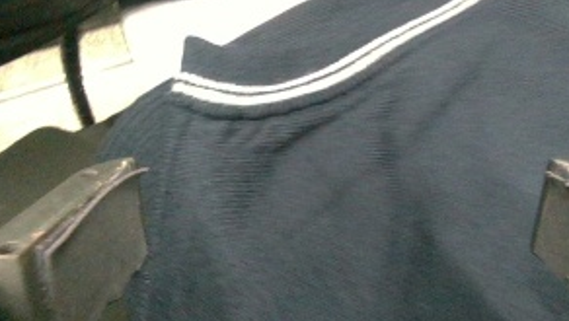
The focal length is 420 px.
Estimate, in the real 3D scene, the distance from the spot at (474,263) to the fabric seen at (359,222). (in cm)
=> 3.3 cm
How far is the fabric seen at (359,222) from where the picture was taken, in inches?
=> 4.8 in
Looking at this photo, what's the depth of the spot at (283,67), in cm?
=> 15.2 cm
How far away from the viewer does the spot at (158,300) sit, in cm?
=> 11.1 cm
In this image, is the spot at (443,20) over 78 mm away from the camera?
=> Yes
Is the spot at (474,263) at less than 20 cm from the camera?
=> Yes
